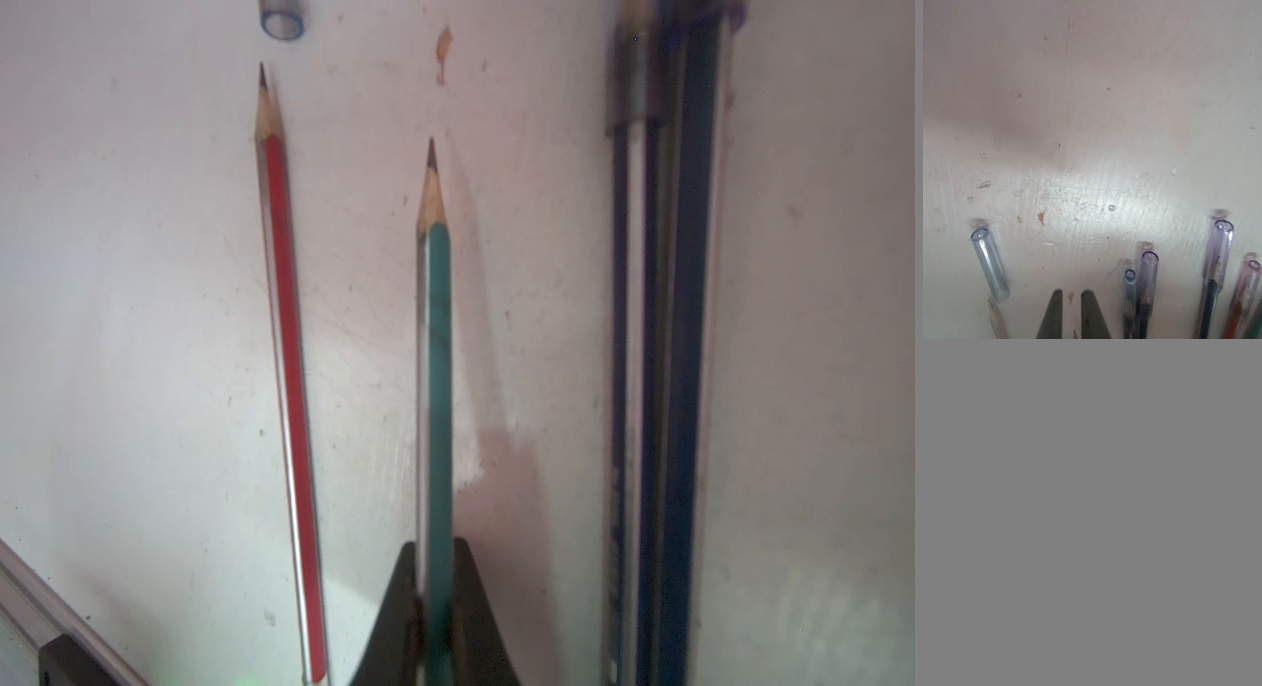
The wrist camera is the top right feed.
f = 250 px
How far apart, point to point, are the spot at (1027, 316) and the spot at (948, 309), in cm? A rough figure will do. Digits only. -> 5
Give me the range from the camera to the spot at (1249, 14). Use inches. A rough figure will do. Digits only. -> 4
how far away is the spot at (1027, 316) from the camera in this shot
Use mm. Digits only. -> 170
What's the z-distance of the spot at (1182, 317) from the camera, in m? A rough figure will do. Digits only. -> 0.19
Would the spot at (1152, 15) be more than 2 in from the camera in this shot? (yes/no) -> yes
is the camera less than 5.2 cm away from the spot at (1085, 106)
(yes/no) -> no
